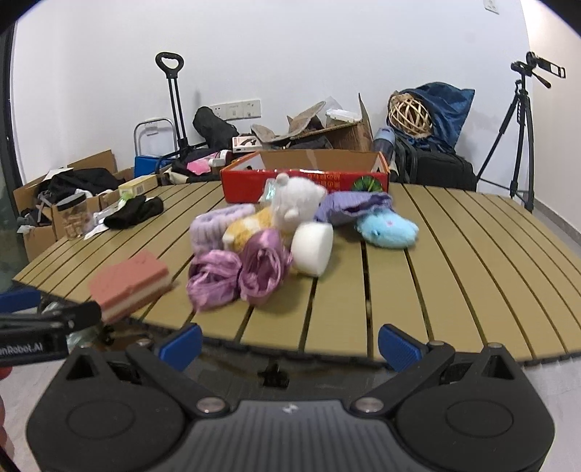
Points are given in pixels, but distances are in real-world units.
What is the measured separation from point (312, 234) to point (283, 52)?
1145 mm

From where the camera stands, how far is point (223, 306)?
0.917ft

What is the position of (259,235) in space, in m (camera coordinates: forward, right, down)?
(0.249, -0.031, -0.024)

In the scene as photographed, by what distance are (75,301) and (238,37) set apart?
4.255ft

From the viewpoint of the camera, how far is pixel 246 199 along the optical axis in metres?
0.544

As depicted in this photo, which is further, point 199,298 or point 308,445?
point 199,298

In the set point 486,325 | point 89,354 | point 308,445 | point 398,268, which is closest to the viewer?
point 308,445

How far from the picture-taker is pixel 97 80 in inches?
41.87

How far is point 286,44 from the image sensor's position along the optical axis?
0.938m

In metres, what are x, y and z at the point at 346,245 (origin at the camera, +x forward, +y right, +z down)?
(0.378, 0.077, -0.022)

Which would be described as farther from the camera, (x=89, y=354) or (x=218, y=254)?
(x=218, y=254)

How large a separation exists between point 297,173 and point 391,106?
76.1cm

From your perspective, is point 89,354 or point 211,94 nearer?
point 89,354

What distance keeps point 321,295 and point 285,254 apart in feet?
0.214

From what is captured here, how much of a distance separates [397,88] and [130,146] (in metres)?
1.487

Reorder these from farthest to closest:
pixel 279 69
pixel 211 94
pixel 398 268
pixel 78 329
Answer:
pixel 211 94 → pixel 279 69 → pixel 398 268 → pixel 78 329

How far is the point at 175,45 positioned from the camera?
0.970 m

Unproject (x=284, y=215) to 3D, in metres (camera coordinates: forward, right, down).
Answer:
(0.295, -0.008, -0.050)

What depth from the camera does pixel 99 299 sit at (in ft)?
0.803

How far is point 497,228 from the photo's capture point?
16.31 inches

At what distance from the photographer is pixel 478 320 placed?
9.12 inches

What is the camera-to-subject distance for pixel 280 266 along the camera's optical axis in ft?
0.803

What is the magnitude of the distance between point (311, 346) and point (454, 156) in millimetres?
941
